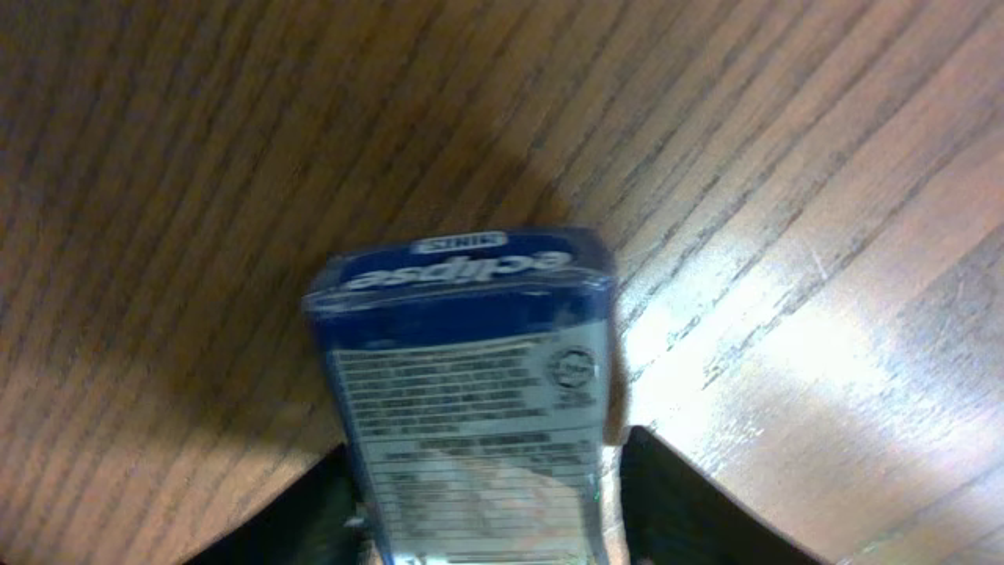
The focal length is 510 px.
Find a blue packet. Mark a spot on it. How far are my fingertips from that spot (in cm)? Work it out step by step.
Where the fingertips would meet: at (496, 467), depth ≈ 9.5 cm
Blue packet: at (461, 319), depth ≈ 6.5 cm
Forward = object depth - fingertip depth = 6.5 - 9.5 = -3.0 cm
Right of the fingertips ≈ -0.4 cm
Down from the fingertips ≈ -3.0 cm
Total distance = √(forward² + right² + down²) = √((-3.0)² + (-0.4)² + (-3.0)²) = 4.3 cm
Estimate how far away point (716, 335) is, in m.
0.093
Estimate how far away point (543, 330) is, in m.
0.065
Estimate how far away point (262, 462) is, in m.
0.099
